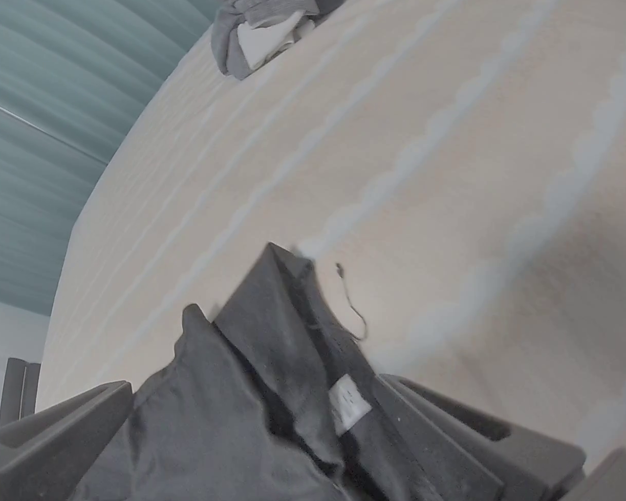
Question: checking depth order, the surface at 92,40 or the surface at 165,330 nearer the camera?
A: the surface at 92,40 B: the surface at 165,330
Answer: B

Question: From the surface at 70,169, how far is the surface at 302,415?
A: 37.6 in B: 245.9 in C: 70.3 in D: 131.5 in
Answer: C

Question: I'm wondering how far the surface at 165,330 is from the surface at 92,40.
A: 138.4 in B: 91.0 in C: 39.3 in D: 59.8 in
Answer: D

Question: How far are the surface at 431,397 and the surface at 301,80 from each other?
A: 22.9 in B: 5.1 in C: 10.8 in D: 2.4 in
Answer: C

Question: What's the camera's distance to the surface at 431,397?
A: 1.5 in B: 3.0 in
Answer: B

